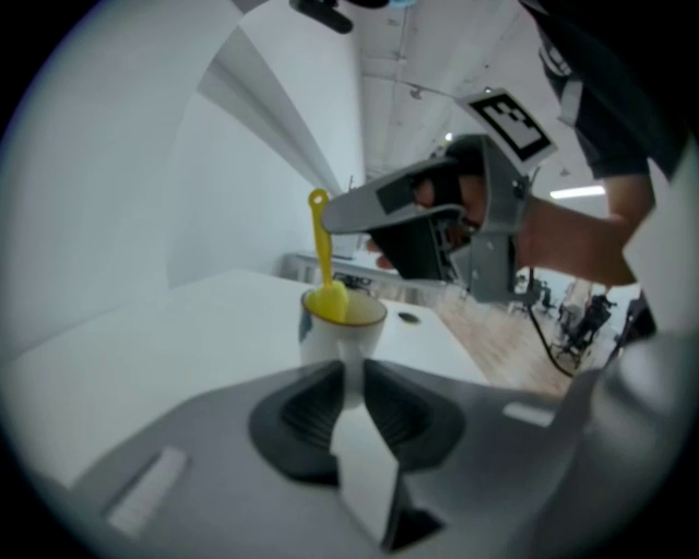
**Question:** Relative to the camera, is the white cup at 326,336 nearer than point 316,130?
**Answer:** yes

**Question:** Does point 316,273 or point 317,230 sit farther from the camera?
**Answer:** point 316,273

**Question:** Tell me the distance from the camera to point 220,260. [meters] Digits only.
**Answer:** 0.563

**Question:** Depth reading at point 244,228 (meters)? Digits only.
**Answer:** 0.665

